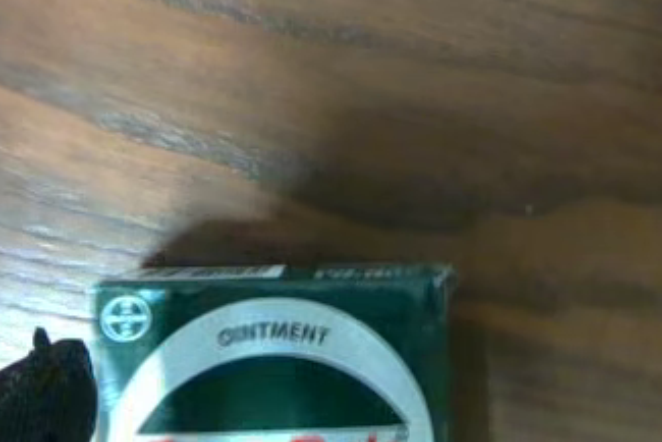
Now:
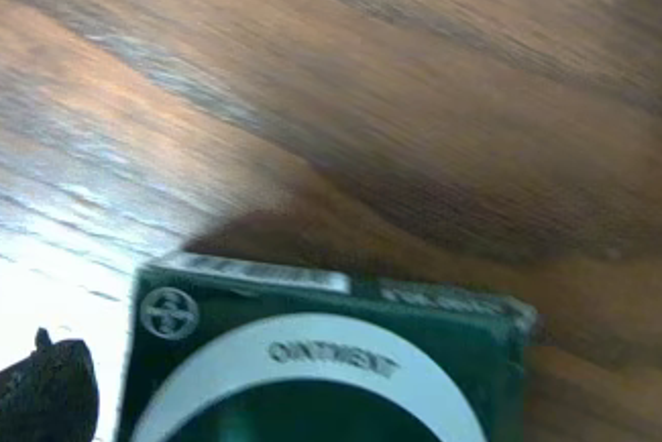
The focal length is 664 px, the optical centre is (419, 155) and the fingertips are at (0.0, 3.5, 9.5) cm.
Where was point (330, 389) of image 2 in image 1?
[275, 362]
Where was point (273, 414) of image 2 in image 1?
[229, 391]
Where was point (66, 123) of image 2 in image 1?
[19, 171]
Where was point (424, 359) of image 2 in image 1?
[355, 323]
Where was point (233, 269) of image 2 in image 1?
[181, 274]
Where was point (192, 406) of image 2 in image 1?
[159, 395]
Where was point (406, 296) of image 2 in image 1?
[337, 272]
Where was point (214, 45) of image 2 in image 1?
[140, 82]
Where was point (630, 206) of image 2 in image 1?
[536, 165]
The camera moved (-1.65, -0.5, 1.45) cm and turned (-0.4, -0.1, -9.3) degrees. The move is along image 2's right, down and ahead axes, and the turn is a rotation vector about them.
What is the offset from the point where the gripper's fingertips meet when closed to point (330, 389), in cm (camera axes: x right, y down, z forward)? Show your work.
Match in image 1: (275, 362)
Lens distortion: small
With the camera's turn undone = (275, 362) rotated by (0.4, 0.1, 9.3) degrees = (245, 331)
Parallax in x = 245 - 330 = -85 px
Pixels from centre = 245 - 419 = -174 px
Depth = (focal length × move right - pixels from centre × move ahead) / parallax = (664 × (-1.65) - (-174) × 1.45) / (-85) = (-1095.6 - (-252.3)) / (-85) = -843.3 / (-85) = 9.9 cm
Right of the camera = (x - centre x) × depth / focal length = (330 - 419) × 9.9 / 664 = -1.3 cm
Down from the camera = (y - centre y) × depth / focal length = (389 - 155) × 9.9 / 664 = 3.5 cm
From the fingertips = (right, down, depth) - fingertips = (-1.3, 3.5, 9.9) - (0.0, 3.5, 9.5) = (-1.3, 0.0, 0.4) cm
Would closing now pinch that exact spot? yes
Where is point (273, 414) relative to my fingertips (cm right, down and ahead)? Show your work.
Match in image 1: (229, 391)
Lens distortion: small
With the camera's turn undone = (229, 391) rotated by (0.4, 0.1, 9.3) degrees = (196, 352)
Parallax in x = 196 - 273 = -77 px
Pixels from centre = 196 - 419 = -223 px
Depth = (focal length × move right - pixels from centre × move ahead) / parallax = (664 × (-1.65) - (-223) × 1.45) / (-77) = (-1095.6 - (-323.35)) / (-77) = -772.25 / (-77) = 10.0 cm
Right of the camera = (x - centre x) × depth / focal length = (273 - 419) × 10.0 / 664 = -2.2 cm
Down from the camera = (y - centre y) × depth / focal length = (414 - 155) × 10.0 / 664 = 3.9 cm
From the fingertips = (right, down, depth) - fingertips = (-2.2, 3.9, 10.0) - (0.0, 3.5, 9.5) = (-2.2, 0.4, 0.5) cm
Would closing now pinch that exact spot? maybe
